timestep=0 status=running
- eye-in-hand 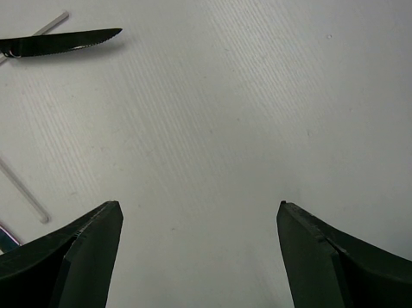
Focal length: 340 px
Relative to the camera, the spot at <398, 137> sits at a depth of 27.7cm.
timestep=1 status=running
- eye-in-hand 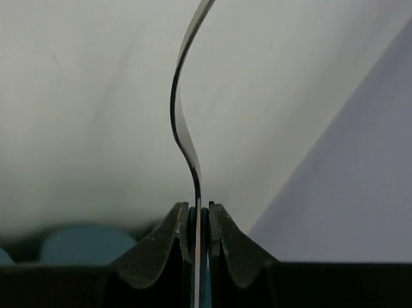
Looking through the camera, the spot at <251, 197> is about 50.8cm away.
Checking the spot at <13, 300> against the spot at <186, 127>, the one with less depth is the spot at <13, 300>.
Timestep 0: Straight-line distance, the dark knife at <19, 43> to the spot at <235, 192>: 24.5cm.
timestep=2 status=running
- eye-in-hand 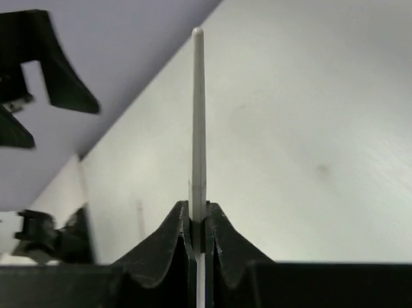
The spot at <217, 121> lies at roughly 61.0cm from the camera.
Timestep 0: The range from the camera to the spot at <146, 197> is 29.8cm.
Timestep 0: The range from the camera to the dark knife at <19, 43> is 31.5cm.
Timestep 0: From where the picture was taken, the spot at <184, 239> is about 29.0cm away.
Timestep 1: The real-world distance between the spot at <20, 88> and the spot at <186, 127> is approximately 15.9cm.
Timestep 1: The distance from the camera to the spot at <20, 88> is 23.1cm.
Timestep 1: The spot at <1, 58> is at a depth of 21.3cm.
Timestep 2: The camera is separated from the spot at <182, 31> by 81.7cm.
